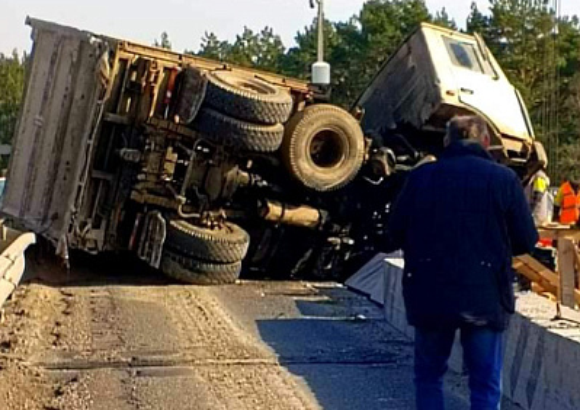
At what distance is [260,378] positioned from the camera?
9016 mm

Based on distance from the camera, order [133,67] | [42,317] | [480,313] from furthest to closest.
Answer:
[133,67] > [42,317] > [480,313]

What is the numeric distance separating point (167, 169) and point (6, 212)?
2.41 metres

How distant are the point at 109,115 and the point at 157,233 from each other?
1383 mm

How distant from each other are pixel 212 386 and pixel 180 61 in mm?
7051

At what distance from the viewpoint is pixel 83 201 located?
14.9 m

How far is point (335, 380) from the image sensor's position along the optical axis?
9007 millimetres

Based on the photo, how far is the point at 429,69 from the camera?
668 inches

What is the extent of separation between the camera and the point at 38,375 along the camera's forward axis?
9.07 metres

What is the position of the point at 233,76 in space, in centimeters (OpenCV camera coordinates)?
(-64, -147, 1553)

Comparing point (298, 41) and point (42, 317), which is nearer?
point (42, 317)

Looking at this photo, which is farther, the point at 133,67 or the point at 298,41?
the point at 298,41

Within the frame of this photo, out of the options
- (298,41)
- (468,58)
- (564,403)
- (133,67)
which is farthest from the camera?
(298,41)

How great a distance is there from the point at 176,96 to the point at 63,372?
19.9 feet

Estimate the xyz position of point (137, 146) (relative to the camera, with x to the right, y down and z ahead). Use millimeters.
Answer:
(-1666, -645, 15010)

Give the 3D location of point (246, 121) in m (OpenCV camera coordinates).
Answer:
(-0.48, -0.92, 15.00)

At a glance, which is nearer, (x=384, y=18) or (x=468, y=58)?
(x=468, y=58)

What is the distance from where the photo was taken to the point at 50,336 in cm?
1109

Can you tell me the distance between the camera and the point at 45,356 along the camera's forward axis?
9958mm

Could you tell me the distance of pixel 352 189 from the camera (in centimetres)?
1678

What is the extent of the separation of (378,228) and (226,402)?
355 inches

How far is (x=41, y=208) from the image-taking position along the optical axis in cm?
1539

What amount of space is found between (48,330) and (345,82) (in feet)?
126
